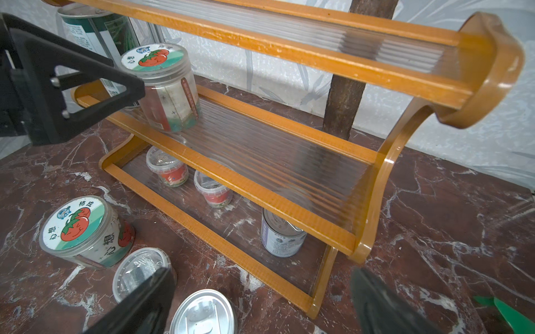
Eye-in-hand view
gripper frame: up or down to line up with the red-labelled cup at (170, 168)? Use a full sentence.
In the gripper's own frame, the vertical direction toward the red-labelled cup at (170, 168) is down.

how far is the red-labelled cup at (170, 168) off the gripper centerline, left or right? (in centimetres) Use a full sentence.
To be in line with the red-labelled cup at (170, 168), the fingertips should slide 16.8 cm left.

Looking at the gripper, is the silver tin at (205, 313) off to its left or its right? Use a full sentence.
To line up with the silver tin at (205, 313), the gripper must shift left.

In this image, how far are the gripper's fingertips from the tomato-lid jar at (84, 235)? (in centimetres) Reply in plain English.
Distance from the fingertips to the tomato-lid jar at (84, 235): 29.7 cm.

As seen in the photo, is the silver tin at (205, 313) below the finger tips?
Yes.

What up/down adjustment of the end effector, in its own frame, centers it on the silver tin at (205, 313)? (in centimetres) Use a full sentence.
The end-effector-frame vertical offset from the gripper line to the silver tin at (205, 313) comes out to 16.6 cm down.

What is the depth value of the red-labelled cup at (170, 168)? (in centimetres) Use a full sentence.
In this image, the depth of the red-labelled cup at (170, 168) is roughly 34.1 cm.

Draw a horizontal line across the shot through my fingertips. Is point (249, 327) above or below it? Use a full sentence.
In the shot, point (249, 327) is below the fingertips.

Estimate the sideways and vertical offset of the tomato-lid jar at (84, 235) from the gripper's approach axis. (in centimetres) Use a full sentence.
To line the gripper up with the tomato-lid jar at (84, 235) in its own frame, it should move 24.6 cm left and 10.5 cm down.

